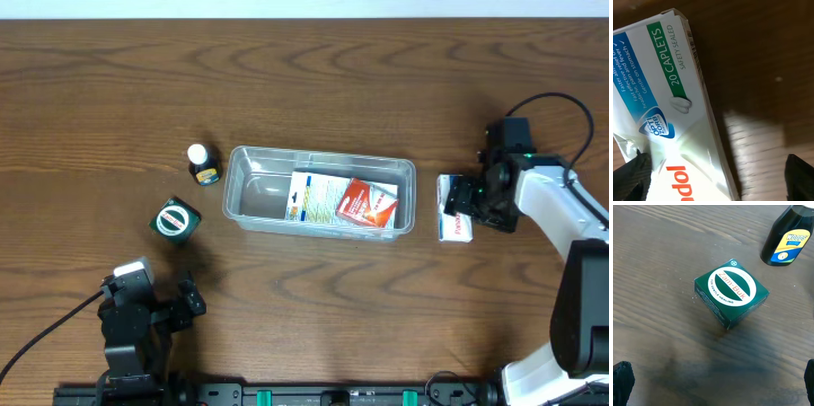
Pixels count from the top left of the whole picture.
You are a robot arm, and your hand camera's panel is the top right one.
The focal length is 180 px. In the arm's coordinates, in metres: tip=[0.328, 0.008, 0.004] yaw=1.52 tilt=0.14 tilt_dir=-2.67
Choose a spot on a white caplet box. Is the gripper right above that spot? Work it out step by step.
White caplet box: pixel (651, 97)
Spot straight below the gripper: (717, 165)
Error right in the image ~ -0.031 m
Error up in the image ~ 0.037 m
Image right, in the arm's axes = (cos(yaw), sin(yaw)) = (cos(1.52), sin(1.52)) = (0.051, 0.999)
Image up, in the arm's axes = (-sin(yaw), cos(yaw)) = (-0.999, 0.051)
Move = error right * image right + error up * image up = -0.031 * (0.051, 0.999) + 0.037 * (-0.999, 0.051) = (-0.039, -0.029) m
Target = tip + move = (0.328, 0.008) + (-0.039, -0.029) = (0.289, -0.021) m
Distance to move = sqrt((-0.039)**2 + (-0.029)**2) = 0.049 m
Lined up (within 0.02 m)? 0.049 >= 0.02, so no
